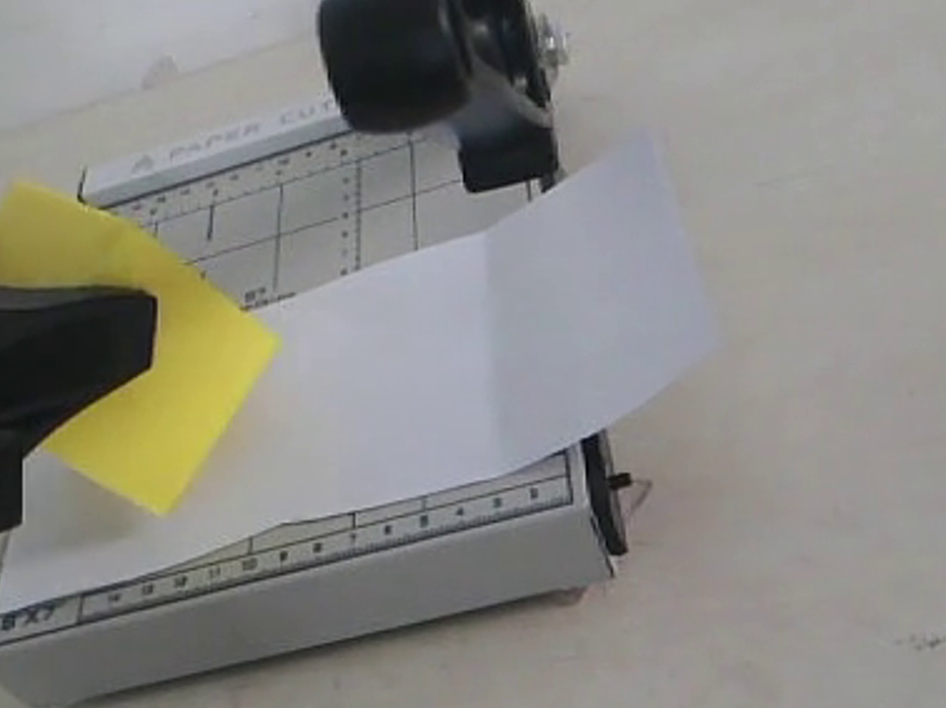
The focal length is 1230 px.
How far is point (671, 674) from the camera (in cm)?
31.6
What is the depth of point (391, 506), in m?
0.33
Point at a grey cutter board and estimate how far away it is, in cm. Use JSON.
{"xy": [284, 201], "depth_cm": 44.2}
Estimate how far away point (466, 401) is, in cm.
34.7
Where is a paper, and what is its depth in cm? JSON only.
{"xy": [451, 364], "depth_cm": 35.9}
